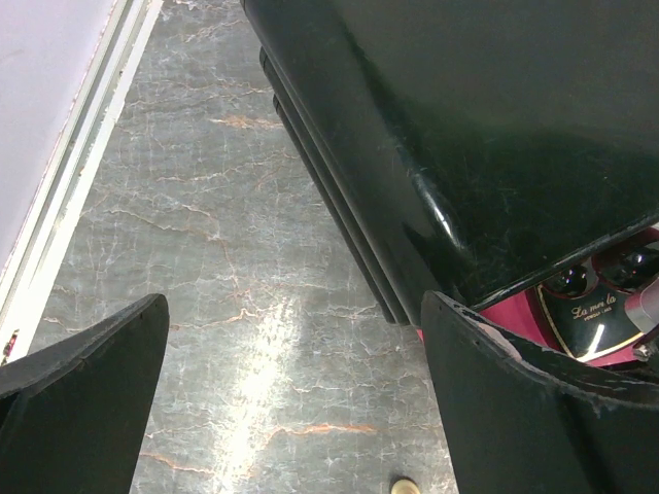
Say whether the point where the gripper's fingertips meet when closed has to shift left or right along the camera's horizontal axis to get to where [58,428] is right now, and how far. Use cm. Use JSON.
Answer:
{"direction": "left", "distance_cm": 3.7}

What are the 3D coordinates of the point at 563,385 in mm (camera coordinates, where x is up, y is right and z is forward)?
(-23, 39, 77)

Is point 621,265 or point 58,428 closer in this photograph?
point 58,428

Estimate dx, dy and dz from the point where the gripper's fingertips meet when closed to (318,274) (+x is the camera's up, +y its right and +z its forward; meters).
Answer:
(-0.003, 0.003, 0.209)

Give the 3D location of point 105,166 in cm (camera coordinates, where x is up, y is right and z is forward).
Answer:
(7.1, -19.7, 37.7)

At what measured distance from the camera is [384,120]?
18.7 cm

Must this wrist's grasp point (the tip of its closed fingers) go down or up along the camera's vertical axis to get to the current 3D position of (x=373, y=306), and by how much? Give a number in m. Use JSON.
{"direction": "down", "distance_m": 0.027}

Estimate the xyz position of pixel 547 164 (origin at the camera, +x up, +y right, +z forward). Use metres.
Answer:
(0.032, 0.084, 0.177)

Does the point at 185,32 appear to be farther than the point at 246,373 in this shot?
Yes

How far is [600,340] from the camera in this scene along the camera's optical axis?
314 millimetres

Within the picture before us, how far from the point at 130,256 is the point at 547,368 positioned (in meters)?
0.348

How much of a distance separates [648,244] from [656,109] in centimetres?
5.5

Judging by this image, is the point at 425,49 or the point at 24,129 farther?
the point at 24,129

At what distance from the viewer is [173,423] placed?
13.49 inches

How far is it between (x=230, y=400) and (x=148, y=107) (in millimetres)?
262

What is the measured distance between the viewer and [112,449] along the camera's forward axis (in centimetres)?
10.0

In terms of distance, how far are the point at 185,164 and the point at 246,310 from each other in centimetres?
13.6

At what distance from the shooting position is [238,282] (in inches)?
14.11

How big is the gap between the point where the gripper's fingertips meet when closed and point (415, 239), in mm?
62

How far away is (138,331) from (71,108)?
37.0 cm

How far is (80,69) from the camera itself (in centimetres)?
40.4

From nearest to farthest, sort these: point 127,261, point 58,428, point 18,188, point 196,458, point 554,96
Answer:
point 58,428 → point 554,96 → point 196,458 → point 127,261 → point 18,188

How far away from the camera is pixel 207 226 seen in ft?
1.201

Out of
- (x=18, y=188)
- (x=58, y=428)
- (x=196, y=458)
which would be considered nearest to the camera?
(x=58, y=428)

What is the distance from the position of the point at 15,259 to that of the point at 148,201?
0.438 ft

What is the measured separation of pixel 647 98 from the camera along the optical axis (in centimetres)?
17.9

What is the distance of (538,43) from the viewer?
0.602 ft
